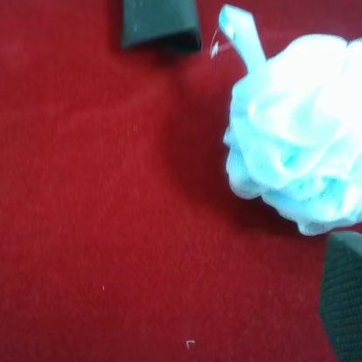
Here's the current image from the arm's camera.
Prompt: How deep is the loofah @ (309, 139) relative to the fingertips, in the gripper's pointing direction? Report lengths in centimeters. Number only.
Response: 20

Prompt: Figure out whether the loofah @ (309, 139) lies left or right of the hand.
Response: right

